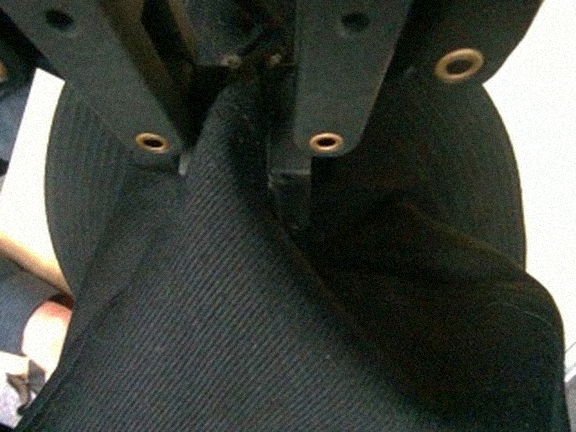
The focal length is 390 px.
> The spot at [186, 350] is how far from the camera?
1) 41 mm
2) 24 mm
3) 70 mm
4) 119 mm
3
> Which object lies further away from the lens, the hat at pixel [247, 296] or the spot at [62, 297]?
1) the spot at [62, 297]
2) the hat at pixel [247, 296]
1
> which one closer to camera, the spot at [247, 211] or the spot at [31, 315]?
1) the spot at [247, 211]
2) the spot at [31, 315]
1
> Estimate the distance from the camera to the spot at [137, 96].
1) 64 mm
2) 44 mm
1
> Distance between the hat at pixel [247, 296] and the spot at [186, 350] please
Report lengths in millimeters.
15 mm
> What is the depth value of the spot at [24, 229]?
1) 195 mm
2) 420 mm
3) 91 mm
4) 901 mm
2
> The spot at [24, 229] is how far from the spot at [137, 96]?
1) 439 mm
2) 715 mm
1
